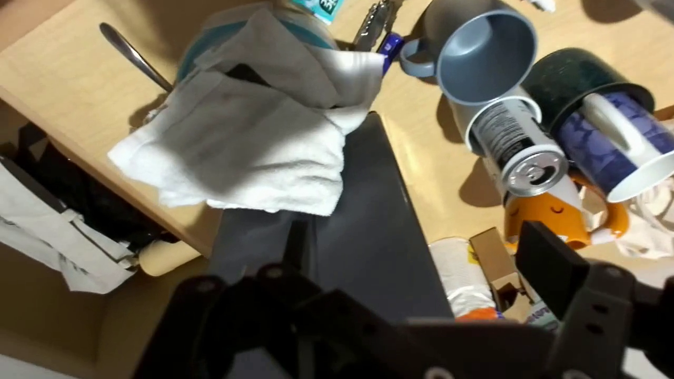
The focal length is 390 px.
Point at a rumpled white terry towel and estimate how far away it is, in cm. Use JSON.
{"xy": [252, 148], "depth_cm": 34.7}
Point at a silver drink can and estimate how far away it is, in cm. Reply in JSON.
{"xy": [521, 145], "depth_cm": 35.2}
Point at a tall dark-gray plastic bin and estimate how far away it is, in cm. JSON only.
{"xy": [363, 248], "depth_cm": 32.3}
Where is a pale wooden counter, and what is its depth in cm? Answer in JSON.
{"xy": [78, 90], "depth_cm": 42.9}
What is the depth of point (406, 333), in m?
0.087
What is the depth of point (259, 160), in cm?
34.7
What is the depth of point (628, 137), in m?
0.354
